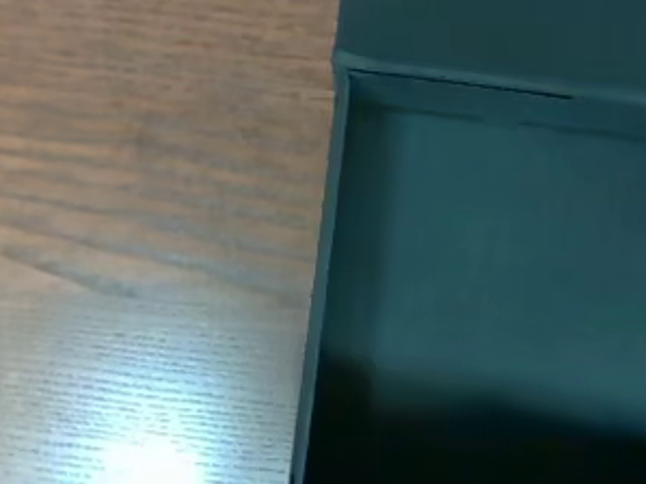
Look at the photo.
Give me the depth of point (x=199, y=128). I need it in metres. 0.318
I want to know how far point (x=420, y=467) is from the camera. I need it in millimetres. 326
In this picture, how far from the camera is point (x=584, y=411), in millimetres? 322
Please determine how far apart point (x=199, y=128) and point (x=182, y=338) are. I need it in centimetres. 9.7
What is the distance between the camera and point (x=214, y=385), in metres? 0.328
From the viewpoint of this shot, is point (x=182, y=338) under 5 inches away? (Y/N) N
